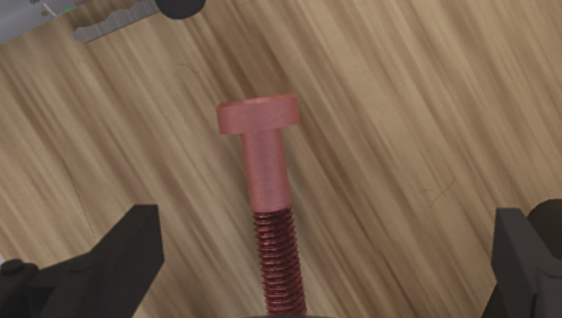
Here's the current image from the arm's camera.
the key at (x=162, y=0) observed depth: 0.230 meters
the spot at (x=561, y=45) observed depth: 0.247 meters
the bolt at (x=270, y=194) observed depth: 0.221 meters
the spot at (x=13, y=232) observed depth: 0.239 meters
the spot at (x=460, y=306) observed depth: 0.256 meters
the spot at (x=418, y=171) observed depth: 0.248 meters
